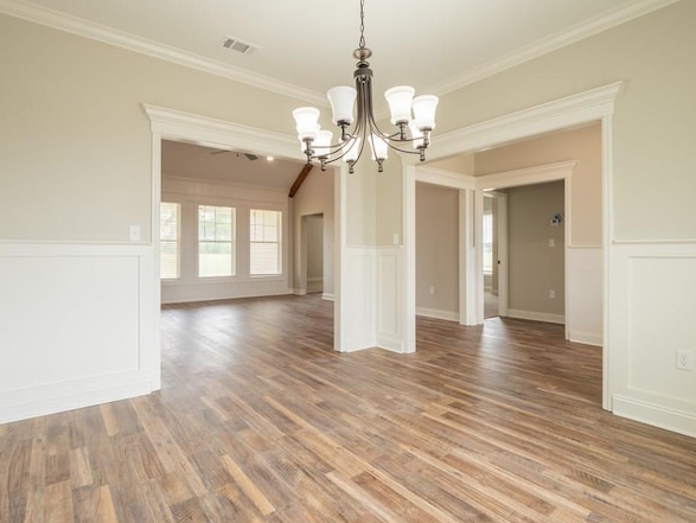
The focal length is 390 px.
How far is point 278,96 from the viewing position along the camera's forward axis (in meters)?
3.97

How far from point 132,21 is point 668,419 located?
15.4 ft

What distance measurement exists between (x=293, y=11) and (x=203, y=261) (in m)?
7.19

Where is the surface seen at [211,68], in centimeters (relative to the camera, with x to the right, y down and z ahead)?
(-125, -178, 350)

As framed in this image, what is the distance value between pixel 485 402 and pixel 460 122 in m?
2.58

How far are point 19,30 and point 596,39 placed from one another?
421 cm

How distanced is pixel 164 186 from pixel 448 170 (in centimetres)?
612

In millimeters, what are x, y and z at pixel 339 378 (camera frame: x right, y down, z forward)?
(-76, 1063, 3518)

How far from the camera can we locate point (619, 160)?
2.76 meters

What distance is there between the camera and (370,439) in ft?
7.84

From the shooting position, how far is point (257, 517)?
169 centimetres

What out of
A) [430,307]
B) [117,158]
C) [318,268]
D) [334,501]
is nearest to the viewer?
[334,501]

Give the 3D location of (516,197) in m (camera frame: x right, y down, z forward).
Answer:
(3.03, -1.16, 6.94)

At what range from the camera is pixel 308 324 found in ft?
20.5

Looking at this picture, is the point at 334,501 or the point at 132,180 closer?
the point at 334,501

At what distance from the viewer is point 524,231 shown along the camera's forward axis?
269 inches

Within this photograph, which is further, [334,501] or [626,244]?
[626,244]

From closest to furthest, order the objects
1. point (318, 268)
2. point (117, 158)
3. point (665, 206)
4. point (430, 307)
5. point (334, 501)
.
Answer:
point (334, 501)
point (665, 206)
point (117, 158)
point (430, 307)
point (318, 268)

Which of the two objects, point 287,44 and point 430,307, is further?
point 430,307

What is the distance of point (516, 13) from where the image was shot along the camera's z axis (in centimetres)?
278

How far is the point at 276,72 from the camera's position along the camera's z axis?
3681 millimetres

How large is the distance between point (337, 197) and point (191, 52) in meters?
2.02

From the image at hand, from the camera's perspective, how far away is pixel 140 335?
10.4ft
